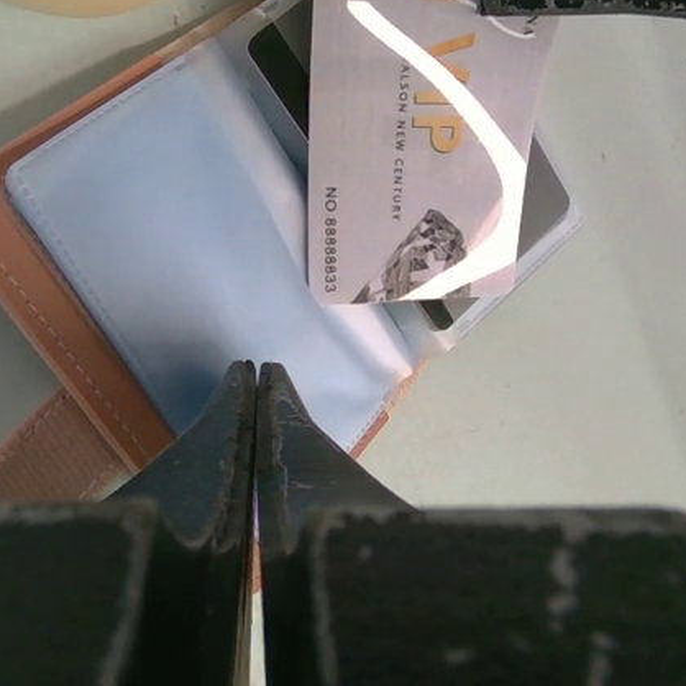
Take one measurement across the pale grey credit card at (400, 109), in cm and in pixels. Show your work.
True span: about 5.2 cm
Edge pixels: (311, 106), (534, 115)
Span in the image = sqrt((534 - 311)^2 + (115 - 106)^2) = 223 px
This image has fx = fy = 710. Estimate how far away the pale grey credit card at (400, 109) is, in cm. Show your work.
Distance from the camera = focal length * true span / span in the image = 710 * 5.2 / 223 = 16.6 cm
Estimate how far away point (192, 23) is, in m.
0.162
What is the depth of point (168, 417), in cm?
13.8
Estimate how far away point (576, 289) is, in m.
0.243
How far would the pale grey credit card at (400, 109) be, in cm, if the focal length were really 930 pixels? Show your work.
Distance from the camera = focal length * true span / span in the image = 930 * 5.2 / 223 = 21.7 cm
